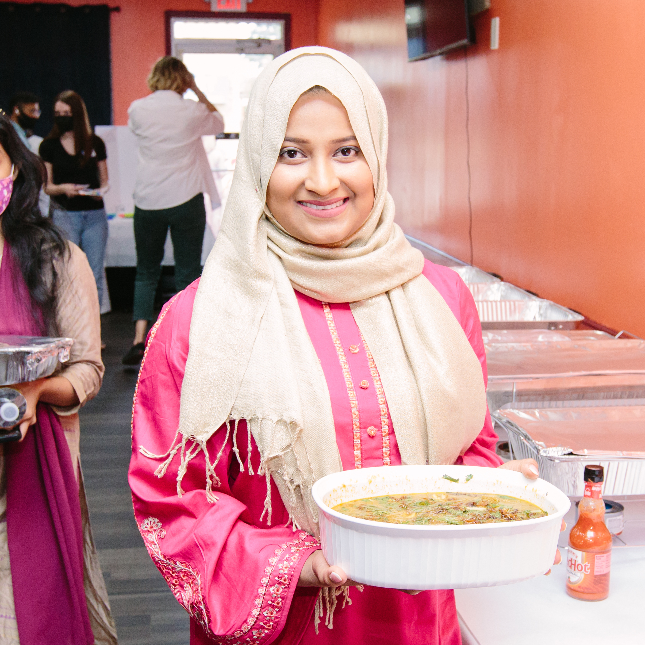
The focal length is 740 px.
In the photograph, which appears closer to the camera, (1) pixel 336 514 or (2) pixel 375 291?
(1) pixel 336 514

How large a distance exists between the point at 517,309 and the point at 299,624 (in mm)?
1819

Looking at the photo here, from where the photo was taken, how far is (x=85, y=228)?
15.8ft

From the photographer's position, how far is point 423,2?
13.1 ft

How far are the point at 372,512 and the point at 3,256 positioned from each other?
100 centimetres

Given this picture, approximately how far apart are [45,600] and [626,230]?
1.78 metres

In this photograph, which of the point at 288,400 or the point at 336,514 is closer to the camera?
the point at 336,514

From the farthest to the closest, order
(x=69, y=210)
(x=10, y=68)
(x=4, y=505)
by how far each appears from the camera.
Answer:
(x=10, y=68) → (x=69, y=210) → (x=4, y=505)

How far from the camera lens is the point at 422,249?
440 cm

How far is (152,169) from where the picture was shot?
439cm

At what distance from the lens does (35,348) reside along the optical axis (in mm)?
1239

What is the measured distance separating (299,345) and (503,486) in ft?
1.01

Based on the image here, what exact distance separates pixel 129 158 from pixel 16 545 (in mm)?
6334

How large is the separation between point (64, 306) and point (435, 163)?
3154 mm

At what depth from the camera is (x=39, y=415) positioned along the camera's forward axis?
1.47m

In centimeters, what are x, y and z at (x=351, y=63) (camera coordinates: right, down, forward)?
(4, -34, 98)

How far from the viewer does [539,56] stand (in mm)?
2766

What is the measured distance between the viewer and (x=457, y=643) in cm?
105

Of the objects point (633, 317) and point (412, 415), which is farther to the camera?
point (633, 317)

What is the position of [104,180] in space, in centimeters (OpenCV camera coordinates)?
(-141, -92, 482)

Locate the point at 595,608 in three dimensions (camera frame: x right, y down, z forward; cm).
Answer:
(40, 41, 108)

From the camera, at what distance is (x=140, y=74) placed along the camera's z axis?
8.20 m

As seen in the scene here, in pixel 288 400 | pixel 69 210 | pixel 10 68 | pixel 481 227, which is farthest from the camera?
pixel 10 68
